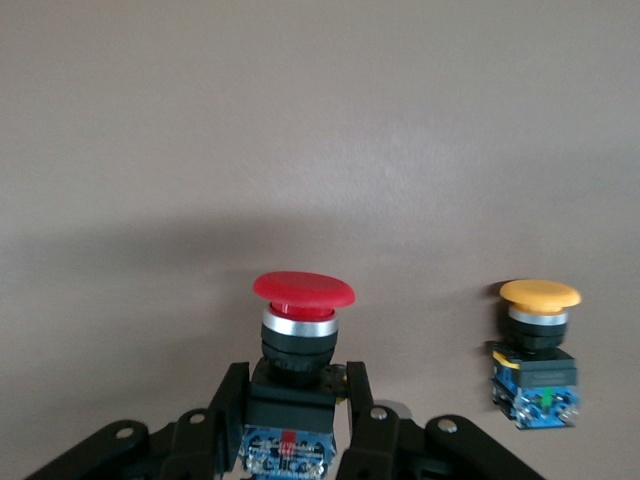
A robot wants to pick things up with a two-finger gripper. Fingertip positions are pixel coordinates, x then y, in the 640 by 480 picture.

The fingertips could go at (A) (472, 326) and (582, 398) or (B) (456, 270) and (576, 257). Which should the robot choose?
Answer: A

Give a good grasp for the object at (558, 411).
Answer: [[472, 352], [568, 341]]

